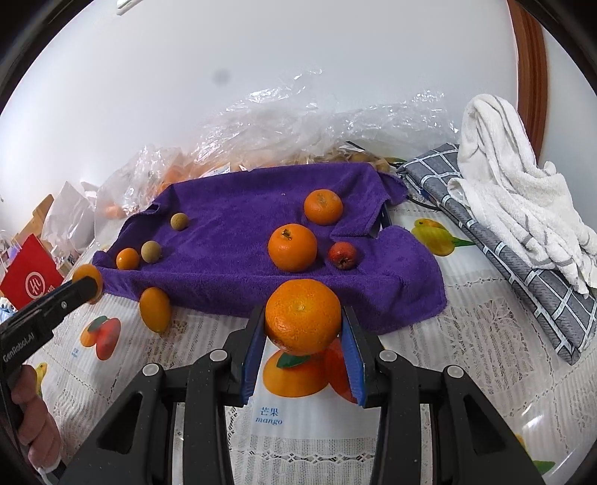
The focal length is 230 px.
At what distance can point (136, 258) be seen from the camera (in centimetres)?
22.8

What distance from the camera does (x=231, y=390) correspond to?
0.206 feet

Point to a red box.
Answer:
(32, 276)

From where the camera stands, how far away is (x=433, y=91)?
23.4 centimetres

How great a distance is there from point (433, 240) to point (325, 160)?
0.180 m

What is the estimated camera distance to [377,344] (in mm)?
85

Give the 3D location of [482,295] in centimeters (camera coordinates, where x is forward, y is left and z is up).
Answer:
(15.2, -15.5, -3.6)

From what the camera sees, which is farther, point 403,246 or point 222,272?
point 222,272

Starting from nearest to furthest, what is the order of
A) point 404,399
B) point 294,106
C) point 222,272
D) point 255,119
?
point 404,399, point 222,272, point 294,106, point 255,119

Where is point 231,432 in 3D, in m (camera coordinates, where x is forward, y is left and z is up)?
(0.108, 0.045, -0.113)

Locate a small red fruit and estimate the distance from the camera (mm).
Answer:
[342, 255], 185 mm

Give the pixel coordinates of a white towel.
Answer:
[515,179]

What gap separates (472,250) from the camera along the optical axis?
0.632ft

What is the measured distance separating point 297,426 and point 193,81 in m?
0.511

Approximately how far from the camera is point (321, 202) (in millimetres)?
230

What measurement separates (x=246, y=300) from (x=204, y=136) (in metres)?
0.359

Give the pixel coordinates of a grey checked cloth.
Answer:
(519, 265)

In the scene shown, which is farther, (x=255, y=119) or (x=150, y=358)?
(x=255, y=119)

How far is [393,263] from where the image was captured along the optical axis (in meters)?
0.148

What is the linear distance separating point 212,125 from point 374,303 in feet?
1.341

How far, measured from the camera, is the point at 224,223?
0.276 metres

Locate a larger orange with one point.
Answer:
(302, 317)
